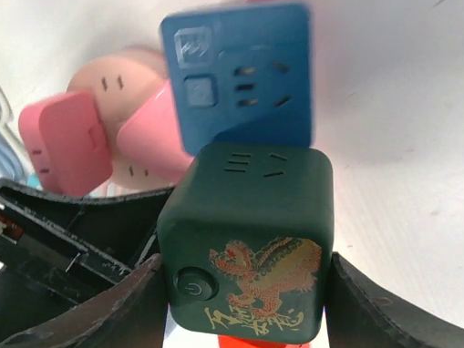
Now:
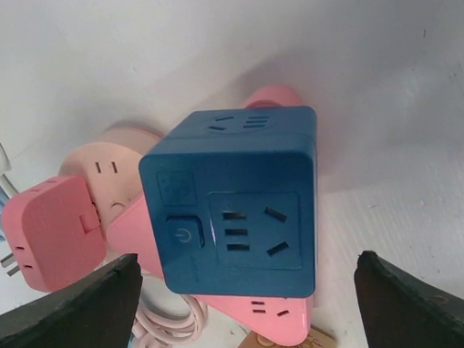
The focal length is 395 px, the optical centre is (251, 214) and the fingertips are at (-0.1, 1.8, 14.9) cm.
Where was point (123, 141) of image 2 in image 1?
[128, 57]
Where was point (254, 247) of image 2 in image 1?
[261, 101]
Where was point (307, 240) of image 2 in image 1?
[306, 93]
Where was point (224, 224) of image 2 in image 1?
[235, 80]
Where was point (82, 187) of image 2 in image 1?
[90, 103]
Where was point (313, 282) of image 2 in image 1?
[310, 136]
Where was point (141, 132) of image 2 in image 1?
[144, 52]
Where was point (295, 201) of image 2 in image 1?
[298, 52]
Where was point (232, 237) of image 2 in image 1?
[242, 92]
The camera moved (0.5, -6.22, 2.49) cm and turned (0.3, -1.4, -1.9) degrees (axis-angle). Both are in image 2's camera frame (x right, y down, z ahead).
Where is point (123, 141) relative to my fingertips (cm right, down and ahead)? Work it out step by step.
In image 1: (128, 57)
Lens distortion: small
With the camera's turn undone = (128, 57) rotated by (-0.3, 1.4, 1.9) degrees = (144, 57)
Shift in y = 57 − 141 = -84 px
Pixels from centre = 57 − 214 = -157 px
Depth = (focal length × move down − pixels from centre × move ahead) ÷ shift = (395 × (-6.22) − (-157) × 2.49) ÷ (-84) = (-2456.9 − (-390.93)) ÷ (-84) = -2065.97 ÷ (-84) = 24.6 cm
Right of the camera = (x − centre x) × depth ÷ focal length = (123 − 251) × 24.6 ÷ 395 = -8.0 cm
Down from the camera = (y − centre y) × depth ÷ focal length = (141 − 214) × 24.6 ÷ 395 = -4.5 cm
From the fingertips = (right, down, depth) − fingertips = (-8.0, -4.5, 24.6) − (-0.1, 1.8, 14.9) = (-7.9, -6.3, 9.7) cm
Between the fingers? no
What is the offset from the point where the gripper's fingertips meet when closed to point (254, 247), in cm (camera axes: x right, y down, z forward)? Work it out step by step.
In image 1: (261, 101)
Lens distortion: small
With the camera's turn undone = (261, 101) rotated by (-0.3, 1.4, 1.9) degrees = (274, 104)
Shift in y = 104 − 247 = -143 px
Pixels from centre = 104 − 214 = -110 px
Depth = (focal length × move down − pixels from centre × move ahead) ÷ shift = (395 × (-6.22) − (-110) × 2.49) ÷ (-143) = (-2456.9 − (-273.9)) ÷ (-143) = -2183 ÷ (-143) = 15.3 cm
Right of the camera = (x − centre x) × depth ÷ focal length = (254 − 251) × 15.3 ÷ 395 = 0.1 cm
Down from the camera = (y − centre y) × depth ÷ focal length = (247 − 214) × 15.3 ÷ 395 = 1.3 cm
From the fingertips = (right, down, depth) − fingertips = (0.1, 1.3, 15.3) − (-0.1, 1.8, 14.9) = (0.2, -0.5, 0.4) cm
Between the fingers? maybe
